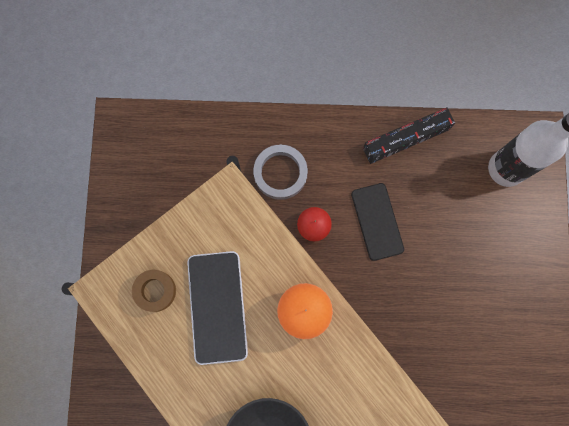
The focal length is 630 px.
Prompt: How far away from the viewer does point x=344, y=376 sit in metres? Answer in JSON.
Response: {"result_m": 0.87}

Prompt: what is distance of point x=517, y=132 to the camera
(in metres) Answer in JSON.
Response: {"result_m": 1.28}

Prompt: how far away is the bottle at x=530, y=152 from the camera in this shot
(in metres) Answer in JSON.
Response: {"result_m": 1.07}

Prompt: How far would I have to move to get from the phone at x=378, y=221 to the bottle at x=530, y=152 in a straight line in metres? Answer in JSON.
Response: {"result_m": 0.31}

